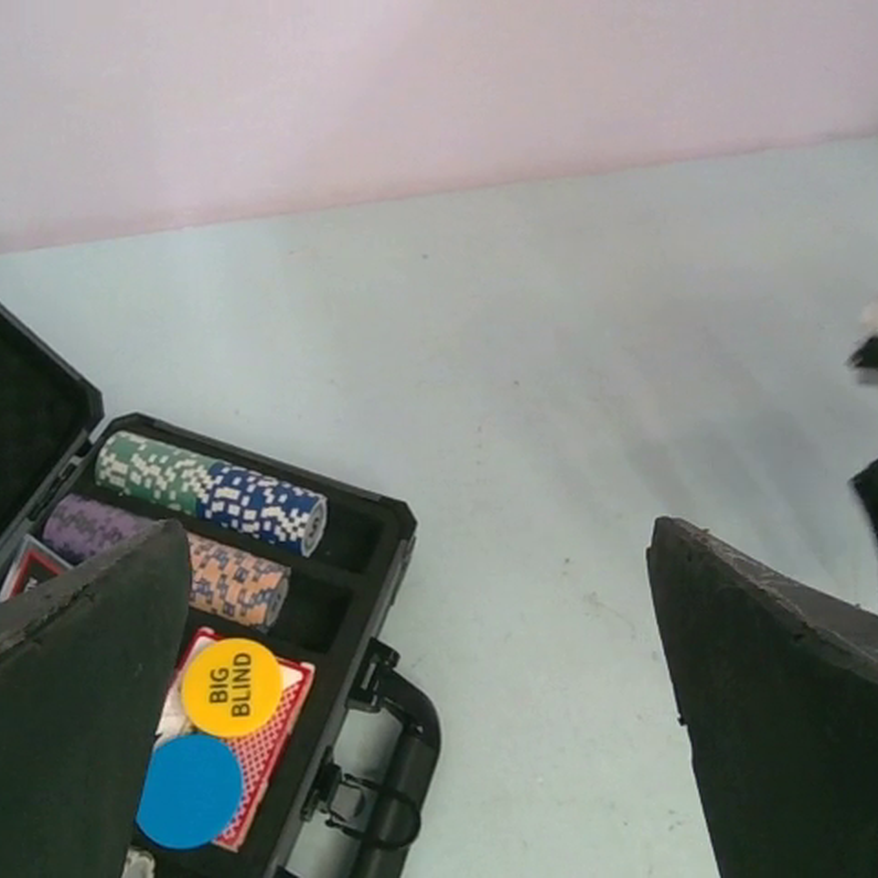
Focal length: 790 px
> what's the side-to-side gap from the fingers to the blue disc near <191, 792>
No need to be exact.
Left: 0.11 m
> what's the side-to-side gap from the fingers to the red card deck near <271, 734>
No need to be exact.
Left: 0.08 m
> How far is the red card deck near <271, 734> beyond where the jaws currently end, along the gripper axis? No need to be exact.
About 0.05 m
> Say the depth of the blue disc near <191, 792>. No need to be exact.
About 0.36 m
> left or right for the handle near <394, 778>
Left
